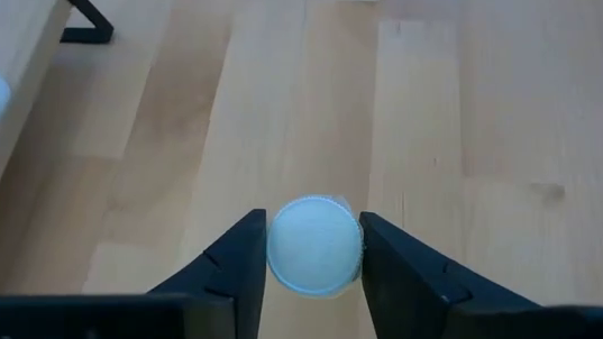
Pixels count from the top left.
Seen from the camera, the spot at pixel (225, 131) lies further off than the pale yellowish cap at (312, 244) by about 11 cm.
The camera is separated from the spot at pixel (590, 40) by 21 cm.
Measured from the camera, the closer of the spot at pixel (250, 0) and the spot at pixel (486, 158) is the spot at pixel (486, 158).
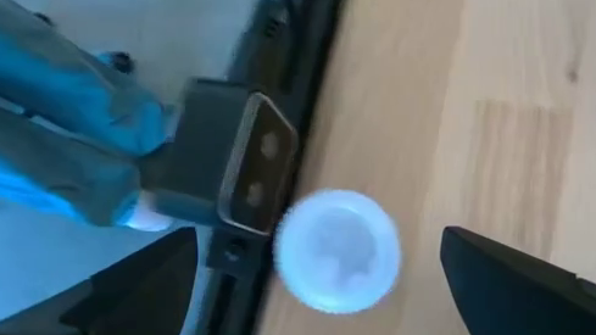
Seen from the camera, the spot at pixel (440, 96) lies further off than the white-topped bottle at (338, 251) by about 7 cm.
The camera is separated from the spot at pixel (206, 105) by 13 cm.
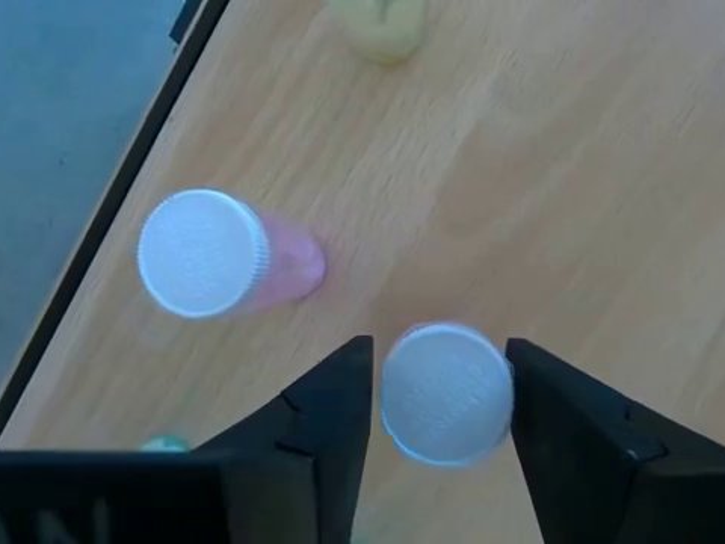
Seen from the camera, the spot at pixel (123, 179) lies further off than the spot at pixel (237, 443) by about 13 cm.
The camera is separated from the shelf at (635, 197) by 14 cm.
